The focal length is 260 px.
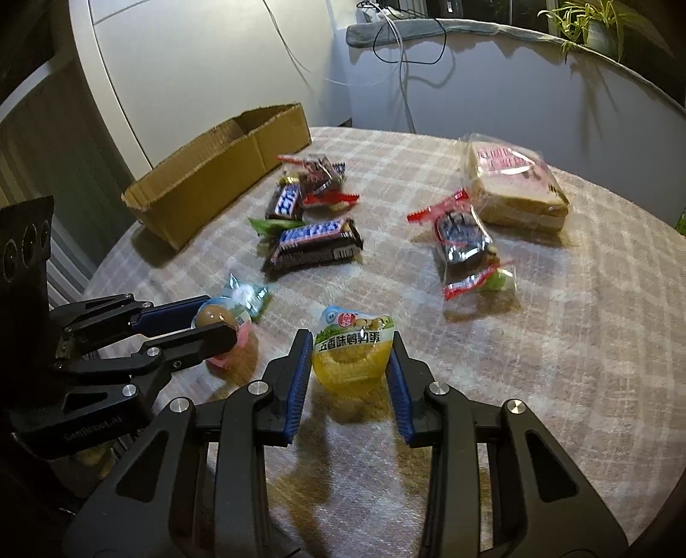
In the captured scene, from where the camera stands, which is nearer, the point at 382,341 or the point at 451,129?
the point at 382,341

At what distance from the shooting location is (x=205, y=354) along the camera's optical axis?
0.120m

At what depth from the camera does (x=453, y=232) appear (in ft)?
0.507

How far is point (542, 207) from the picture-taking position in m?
0.156

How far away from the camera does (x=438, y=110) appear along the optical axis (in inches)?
23.48

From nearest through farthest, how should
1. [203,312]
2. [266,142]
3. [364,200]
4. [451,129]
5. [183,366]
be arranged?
[183,366], [203,312], [364,200], [266,142], [451,129]

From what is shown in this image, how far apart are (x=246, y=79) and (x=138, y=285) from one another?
48.0 cm

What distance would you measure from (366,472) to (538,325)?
5.14 inches

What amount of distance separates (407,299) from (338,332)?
63 mm

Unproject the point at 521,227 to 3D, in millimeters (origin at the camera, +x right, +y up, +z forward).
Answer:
(143, 36, 177)

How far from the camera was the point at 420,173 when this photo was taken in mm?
254

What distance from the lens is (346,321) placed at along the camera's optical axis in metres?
0.121

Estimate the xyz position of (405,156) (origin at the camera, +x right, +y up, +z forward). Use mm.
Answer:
(72, 136, 284)

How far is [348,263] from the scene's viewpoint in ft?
0.631

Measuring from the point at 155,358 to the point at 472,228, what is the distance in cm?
18.7

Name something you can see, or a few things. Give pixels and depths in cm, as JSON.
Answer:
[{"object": "yellow quail-egg pack", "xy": [354, 350], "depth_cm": 11.1}]

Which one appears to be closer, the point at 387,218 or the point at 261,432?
the point at 261,432

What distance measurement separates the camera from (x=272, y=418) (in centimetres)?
6.7
